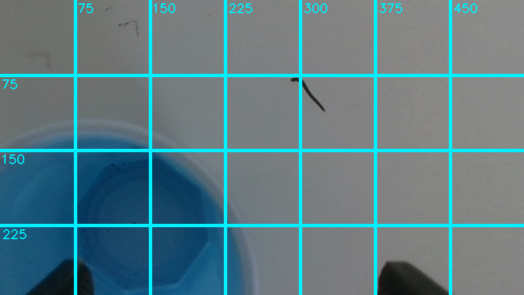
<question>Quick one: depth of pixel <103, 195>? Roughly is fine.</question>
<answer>21 cm</answer>
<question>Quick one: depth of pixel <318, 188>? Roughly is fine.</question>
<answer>21 cm</answer>
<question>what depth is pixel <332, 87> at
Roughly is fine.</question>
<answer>21 cm</answer>
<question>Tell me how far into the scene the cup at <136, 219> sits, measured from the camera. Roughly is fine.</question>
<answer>21 cm</answer>
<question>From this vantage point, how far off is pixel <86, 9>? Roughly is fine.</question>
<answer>21 cm</answer>
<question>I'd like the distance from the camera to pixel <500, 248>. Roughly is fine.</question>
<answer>21 cm</answer>
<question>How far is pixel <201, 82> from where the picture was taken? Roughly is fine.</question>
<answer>21 cm</answer>
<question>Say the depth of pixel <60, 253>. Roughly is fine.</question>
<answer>19 cm</answer>
